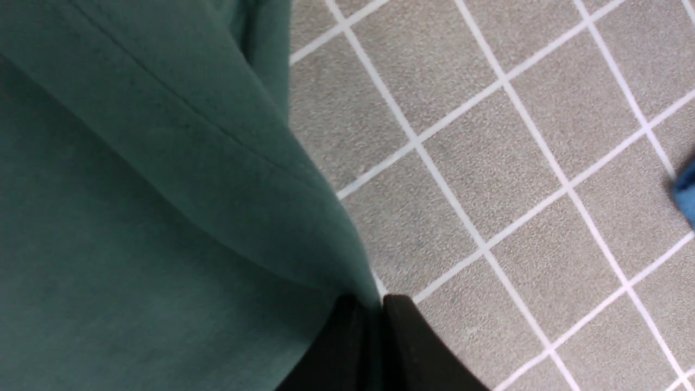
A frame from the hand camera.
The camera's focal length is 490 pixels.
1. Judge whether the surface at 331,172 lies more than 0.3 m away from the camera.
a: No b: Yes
a
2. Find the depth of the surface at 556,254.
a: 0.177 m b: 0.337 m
a
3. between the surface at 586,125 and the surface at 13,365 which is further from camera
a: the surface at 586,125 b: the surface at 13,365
a
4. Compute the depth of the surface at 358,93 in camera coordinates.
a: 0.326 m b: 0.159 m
b
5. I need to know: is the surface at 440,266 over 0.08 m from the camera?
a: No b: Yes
b
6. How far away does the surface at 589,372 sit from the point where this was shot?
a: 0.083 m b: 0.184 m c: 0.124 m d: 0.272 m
b
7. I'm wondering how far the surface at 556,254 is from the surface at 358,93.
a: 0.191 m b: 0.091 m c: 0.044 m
b
